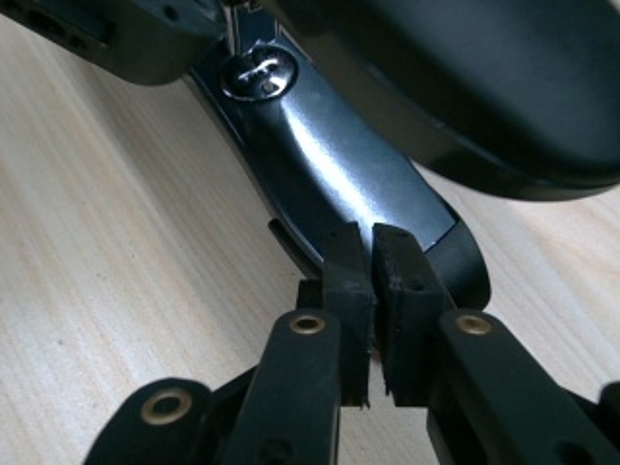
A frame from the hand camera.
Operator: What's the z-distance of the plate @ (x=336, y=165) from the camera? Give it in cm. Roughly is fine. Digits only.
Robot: 13
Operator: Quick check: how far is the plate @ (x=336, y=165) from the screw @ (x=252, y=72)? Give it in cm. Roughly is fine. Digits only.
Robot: 4
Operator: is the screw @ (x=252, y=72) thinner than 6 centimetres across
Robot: yep
